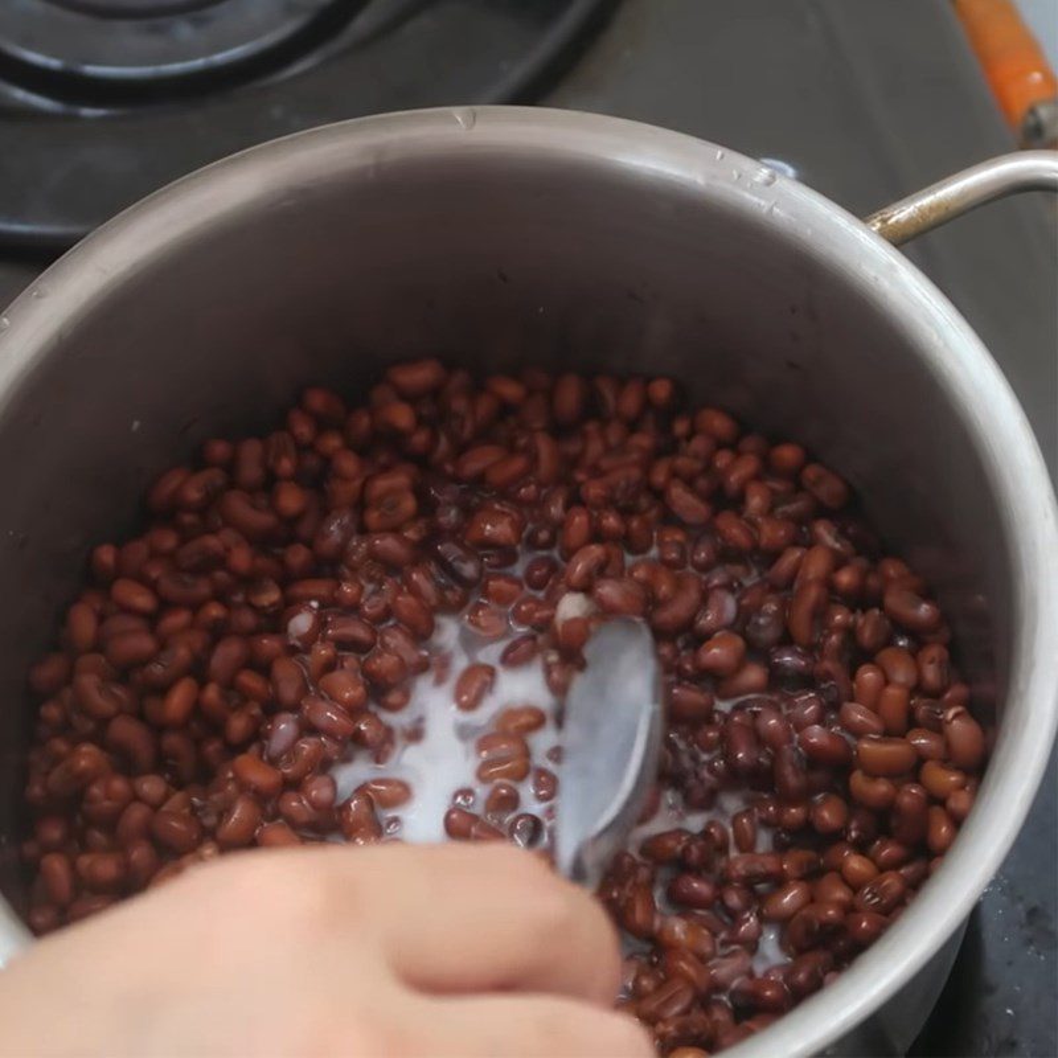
Estimate depth: the metal spoon.
1. 12.4 centimeters
2. 18.9 centimeters
3. 43.6 centimeters
4. 28.7 centimeters
3
